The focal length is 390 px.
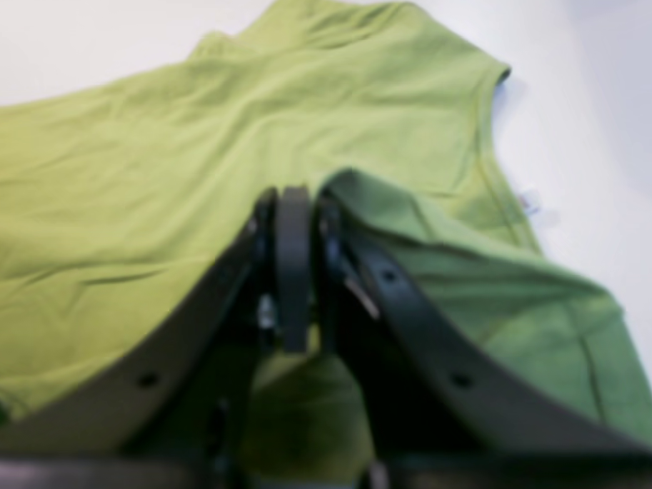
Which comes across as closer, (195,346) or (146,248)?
(195,346)

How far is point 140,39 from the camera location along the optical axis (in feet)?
1.201

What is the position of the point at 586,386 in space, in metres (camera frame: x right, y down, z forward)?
(0.103, 0.057, 0.159)

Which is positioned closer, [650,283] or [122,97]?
[650,283]

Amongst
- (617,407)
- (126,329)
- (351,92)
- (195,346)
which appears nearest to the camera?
(195,346)

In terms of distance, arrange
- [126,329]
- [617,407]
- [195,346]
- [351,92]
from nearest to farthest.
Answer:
1. [195,346]
2. [617,407]
3. [126,329]
4. [351,92]

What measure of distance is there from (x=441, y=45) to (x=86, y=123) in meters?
0.286

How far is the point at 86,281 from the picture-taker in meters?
0.232

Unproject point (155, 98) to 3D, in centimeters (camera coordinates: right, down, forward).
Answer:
(-14.0, -12.0, 31.5)

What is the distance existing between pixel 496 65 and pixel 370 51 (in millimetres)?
91

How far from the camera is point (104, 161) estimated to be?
28.6cm

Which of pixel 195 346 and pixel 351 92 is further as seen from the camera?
pixel 351 92

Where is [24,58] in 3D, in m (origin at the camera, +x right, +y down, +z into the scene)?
(-0.301, -0.186, 0.376)

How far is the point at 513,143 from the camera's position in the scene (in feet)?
0.824

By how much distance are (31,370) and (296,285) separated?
20.1cm

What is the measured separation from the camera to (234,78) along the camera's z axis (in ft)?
1.042

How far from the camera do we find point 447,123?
0.264 m

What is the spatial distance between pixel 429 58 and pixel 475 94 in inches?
1.97

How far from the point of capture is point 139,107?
1.030 ft

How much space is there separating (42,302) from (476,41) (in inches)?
13.85

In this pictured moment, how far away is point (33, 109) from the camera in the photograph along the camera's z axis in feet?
1.083

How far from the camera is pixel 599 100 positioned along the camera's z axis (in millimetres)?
262

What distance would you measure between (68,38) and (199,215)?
29.4 centimetres
